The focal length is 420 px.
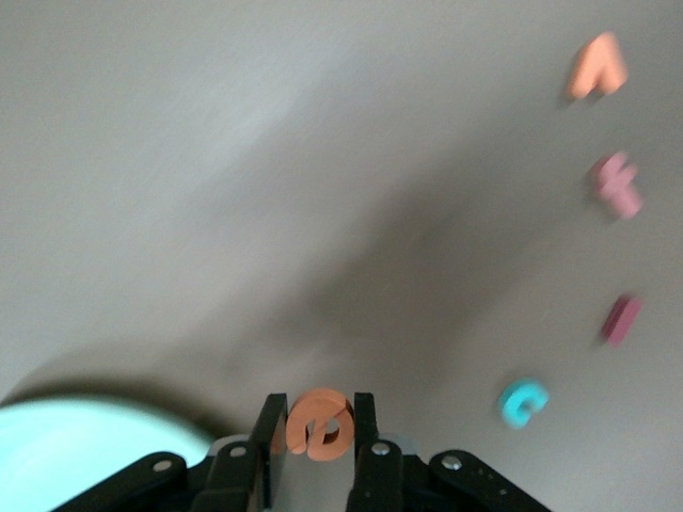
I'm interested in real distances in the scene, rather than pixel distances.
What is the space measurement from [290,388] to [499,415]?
126 millimetres

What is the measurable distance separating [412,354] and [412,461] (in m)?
0.114

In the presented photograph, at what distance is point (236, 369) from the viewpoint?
22.7cm

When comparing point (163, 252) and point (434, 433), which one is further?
point (434, 433)

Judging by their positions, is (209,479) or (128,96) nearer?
(209,479)

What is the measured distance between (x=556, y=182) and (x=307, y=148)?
12.8 centimetres

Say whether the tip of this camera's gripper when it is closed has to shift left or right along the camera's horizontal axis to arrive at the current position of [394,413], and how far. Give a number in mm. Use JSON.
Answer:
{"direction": "right", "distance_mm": 39}

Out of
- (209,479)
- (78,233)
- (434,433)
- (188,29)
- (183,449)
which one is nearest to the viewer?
(209,479)

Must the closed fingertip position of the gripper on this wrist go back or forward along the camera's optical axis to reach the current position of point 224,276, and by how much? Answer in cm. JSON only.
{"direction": "forward", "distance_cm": 4.9}

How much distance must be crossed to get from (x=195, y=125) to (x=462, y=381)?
0.197m

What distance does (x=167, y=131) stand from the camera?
19.4cm

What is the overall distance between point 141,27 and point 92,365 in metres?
0.171

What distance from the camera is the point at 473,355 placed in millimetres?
235

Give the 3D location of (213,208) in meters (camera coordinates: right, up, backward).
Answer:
(-0.065, 0.026, -0.204)

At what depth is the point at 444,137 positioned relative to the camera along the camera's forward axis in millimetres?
202

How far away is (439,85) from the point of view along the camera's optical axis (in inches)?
7.71

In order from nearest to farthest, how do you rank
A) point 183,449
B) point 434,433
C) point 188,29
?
point 188,29, point 183,449, point 434,433

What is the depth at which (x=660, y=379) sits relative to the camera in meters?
0.246

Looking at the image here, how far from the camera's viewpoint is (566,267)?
0.224 meters

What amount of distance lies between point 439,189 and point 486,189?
0.024 metres

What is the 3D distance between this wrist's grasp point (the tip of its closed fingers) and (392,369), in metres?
0.079

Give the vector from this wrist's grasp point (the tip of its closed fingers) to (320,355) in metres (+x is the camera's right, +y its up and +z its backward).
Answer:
(-0.003, 0.010, -0.064)

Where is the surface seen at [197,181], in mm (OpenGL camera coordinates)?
(-71, 38, -201)

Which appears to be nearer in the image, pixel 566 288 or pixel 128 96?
pixel 128 96

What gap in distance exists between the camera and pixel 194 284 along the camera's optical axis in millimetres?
213

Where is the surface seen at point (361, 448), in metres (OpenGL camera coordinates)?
(0.005, -0.054, -0.118)

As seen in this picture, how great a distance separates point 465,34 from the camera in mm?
191
